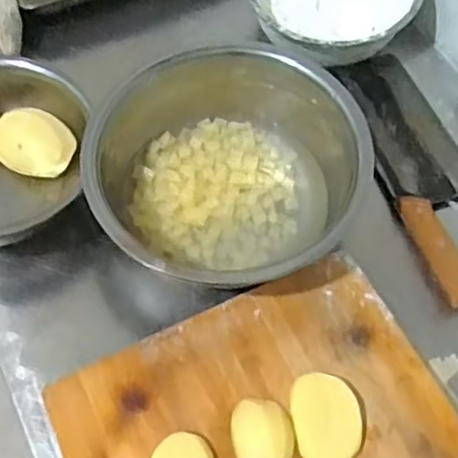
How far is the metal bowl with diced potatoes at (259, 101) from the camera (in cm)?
63.9
